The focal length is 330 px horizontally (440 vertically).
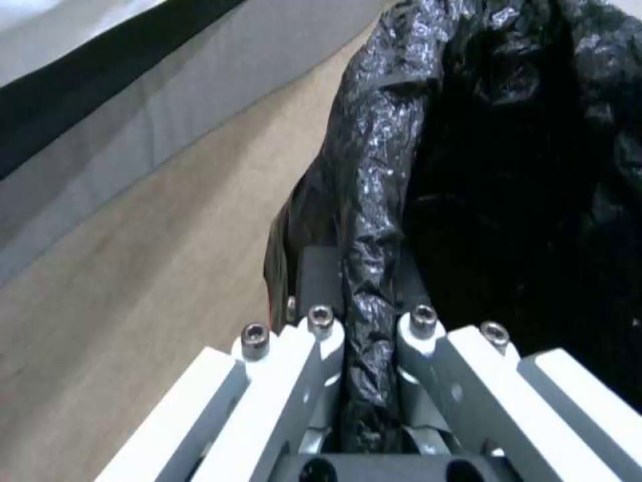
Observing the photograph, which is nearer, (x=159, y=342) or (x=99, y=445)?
(x=99, y=445)

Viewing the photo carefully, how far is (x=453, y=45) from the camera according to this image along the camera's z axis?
0.14 meters

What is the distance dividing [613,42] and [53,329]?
550 millimetres

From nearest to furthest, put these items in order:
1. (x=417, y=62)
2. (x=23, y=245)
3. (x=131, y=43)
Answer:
(x=417, y=62) < (x=131, y=43) < (x=23, y=245)

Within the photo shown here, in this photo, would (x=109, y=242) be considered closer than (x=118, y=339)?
No

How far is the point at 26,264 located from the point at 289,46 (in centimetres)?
53.1

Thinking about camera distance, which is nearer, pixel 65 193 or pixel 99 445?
pixel 99 445

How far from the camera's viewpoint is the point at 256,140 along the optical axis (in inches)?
25.76

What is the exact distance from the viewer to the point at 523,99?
15.3 centimetres

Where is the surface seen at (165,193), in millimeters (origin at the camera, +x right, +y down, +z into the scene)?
(-253, -56, 530)

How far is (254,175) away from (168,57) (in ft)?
0.69

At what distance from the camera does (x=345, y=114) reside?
12.1cm

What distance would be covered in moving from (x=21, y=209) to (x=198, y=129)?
266 mm

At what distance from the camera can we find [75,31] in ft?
0.81

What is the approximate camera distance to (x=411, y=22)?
0.13 metres

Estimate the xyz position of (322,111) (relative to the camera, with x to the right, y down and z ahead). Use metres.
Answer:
(0.004, -0.219, 0.746)

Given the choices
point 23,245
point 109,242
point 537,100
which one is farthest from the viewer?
point 109,242

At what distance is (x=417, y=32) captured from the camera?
0.412 ft

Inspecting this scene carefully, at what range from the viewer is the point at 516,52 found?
5.77 inches

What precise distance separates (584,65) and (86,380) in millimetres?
502

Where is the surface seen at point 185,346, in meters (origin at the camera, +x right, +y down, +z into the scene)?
(-0.178, 0.107, 0.429)

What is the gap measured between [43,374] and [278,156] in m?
0.44

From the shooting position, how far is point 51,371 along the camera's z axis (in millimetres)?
383
